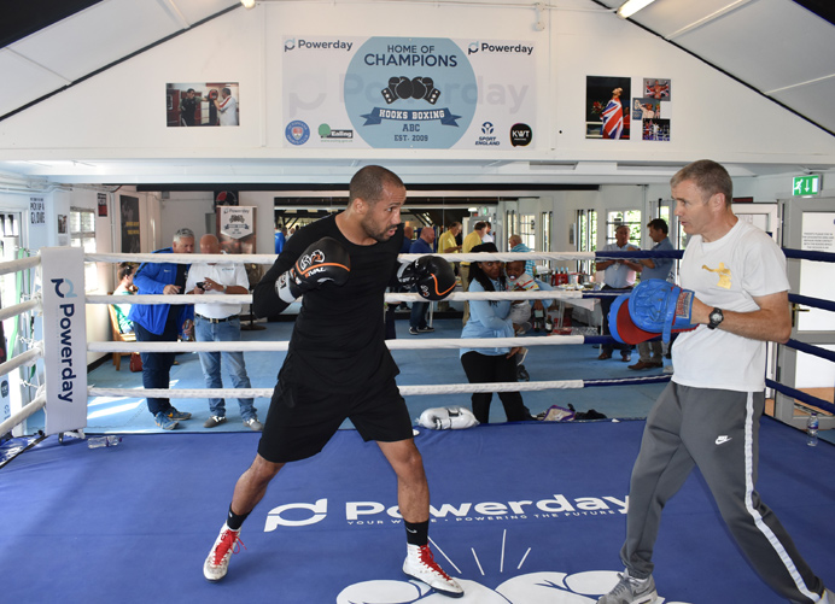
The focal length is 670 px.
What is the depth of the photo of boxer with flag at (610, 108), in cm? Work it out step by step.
Edges: (608, 76), (608, 139)
Actual size ≈ 37.3 cm
Apparent size = 139 − 76 = 63 px
Distance from the camera = focal length × actual size ÷ apparent size = 670 × 37.3 ÷ 63 = 396.7 cm
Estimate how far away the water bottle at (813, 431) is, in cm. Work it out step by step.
Edges: (813, 411), (812, 446)
Actual size ≈ 15.7 cm
Apparent size = √((813 − 812)² + (446 − 411)²) = 35 px
Distance from the camera = focal length × actual size ÷ apparent size = 670 × 15.7 ÷ 35 = 300.5 cm
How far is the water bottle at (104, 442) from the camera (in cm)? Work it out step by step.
Edges: (87, 443), (121, 439)
Actual size ≈ 15.2 cm
Apparent size = √((121 − 87)² + (443 − 439)²) = 34 px
Distance from the camera = focal length × actual size ÷ apparent size = 670 × 15.2 ÷ 34 = 299.5 cm
